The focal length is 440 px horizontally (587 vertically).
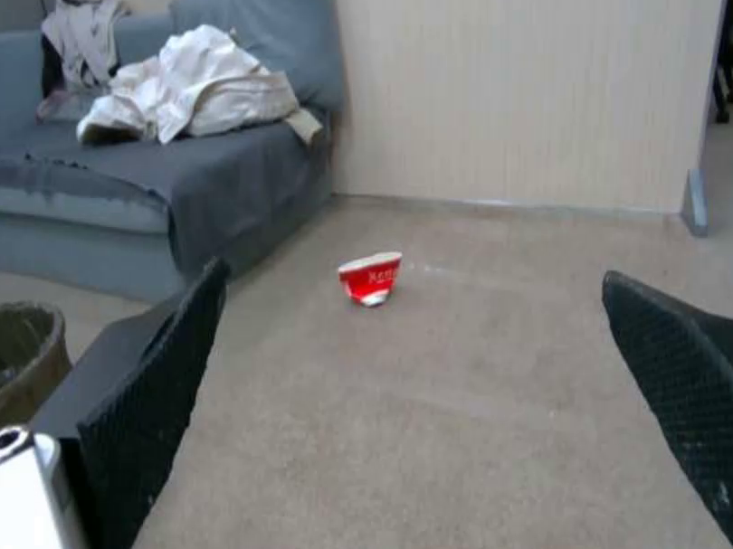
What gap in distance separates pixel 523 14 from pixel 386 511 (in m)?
1.168

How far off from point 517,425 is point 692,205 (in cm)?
90.2

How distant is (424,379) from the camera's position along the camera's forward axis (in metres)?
0.852

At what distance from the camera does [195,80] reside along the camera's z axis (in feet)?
4.310

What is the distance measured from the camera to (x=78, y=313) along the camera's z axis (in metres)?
1.253

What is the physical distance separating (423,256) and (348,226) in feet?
1.094

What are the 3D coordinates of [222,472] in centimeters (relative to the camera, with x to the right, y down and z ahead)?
(-23.8, 24.7, 73.6)

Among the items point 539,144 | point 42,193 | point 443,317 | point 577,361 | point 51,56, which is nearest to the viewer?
point 577,361

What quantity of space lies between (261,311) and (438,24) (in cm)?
88.3

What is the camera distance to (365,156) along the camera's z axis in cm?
167.7

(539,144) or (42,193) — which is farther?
(539,144)

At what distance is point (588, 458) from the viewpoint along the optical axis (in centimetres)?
65.2

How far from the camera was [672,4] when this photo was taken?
3.821 ft

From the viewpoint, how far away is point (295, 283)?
1233mm

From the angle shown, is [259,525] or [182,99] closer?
[259,525]

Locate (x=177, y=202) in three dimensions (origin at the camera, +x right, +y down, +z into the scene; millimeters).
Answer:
(-428, -122, 1032)

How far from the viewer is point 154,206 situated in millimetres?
1052

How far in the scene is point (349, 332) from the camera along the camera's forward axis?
1016 mm

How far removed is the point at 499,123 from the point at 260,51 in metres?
0.812

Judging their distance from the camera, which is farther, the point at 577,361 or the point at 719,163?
the point at 719,163

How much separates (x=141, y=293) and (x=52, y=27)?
1233 millimetres

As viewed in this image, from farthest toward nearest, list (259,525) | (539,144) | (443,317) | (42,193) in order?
(539,144), (42,193), (443,317), (259,525)

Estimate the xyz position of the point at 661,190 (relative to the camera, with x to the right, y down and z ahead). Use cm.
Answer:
(88.9, -19.0, 129.9)
